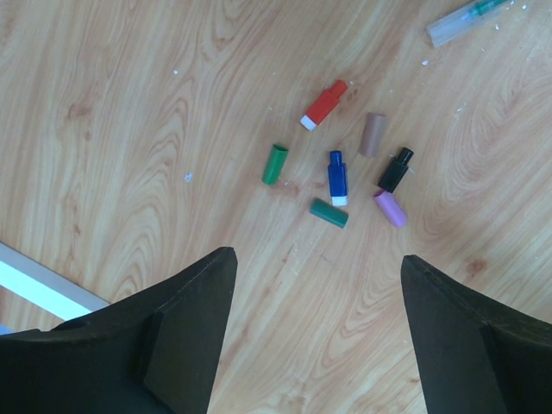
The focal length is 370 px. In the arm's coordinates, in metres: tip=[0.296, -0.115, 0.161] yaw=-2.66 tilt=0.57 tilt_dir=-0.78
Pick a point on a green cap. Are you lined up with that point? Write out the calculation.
Green cap: pixel (323, 210)
Where the gripper would land: (356, 172)
Offset right in the image ≈ -0.024 m
Offset up in the image ≈ -0.030 m
Image right, in the arm's axes = (cos(yaw), sin(yaw)) = (cos(-2.66), sin(-2.66)) = (-0.886, -0.463)
Image up, in the arm's axes = (-sin(yaw), cos(yaw)) = (0.463, -0.886)
Move = offset right × image right + offset up × image up = -0.024 × (-0.886, -0.463) + (-0.030) × (0.463, -0.886) = (0.007, 0.038) m
New position = tip + move = (0.296, -0.115) + (0.007, 0.038) = (0.303, -0.077) m
Length of the move = √(0.007² + 0.038²) = 0.039 m
Lined up (within 0.02 m)? 0.039 ≥ 0.02, so no
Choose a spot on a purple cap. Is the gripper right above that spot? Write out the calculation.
Purple cap: pixel (383, 197)
Where the gripper would land: (356, 172)
Offset right in the image ≈ 0.022 m
Offset up in the image ≈ -0.016 m
Image right, in the arm's axes = (cos(yaw), sin(yaw)) = (cos(-2.66), sin(-2.66)) = (-0.886, -0.463)
Image up, in the arm's axes = (-sin(yaw), cos(yaw)) = (0.463, -0.886)
Move = offset right × image right + offset up × image up = 0.022 × (-0.886, -0.463) + (-0.016) × (0.463, -0.886) = (-0.027, 0.004) m
New position = tip + move = (0.296, -0.115) + (-0.027, 0.004) = (0.269, -0.111) m
Length of the move = √((-0.027)² + 0.004²) = 0.027 m
Lined up (within 0.02 m)? 0.027 ≥ 0.02, so no
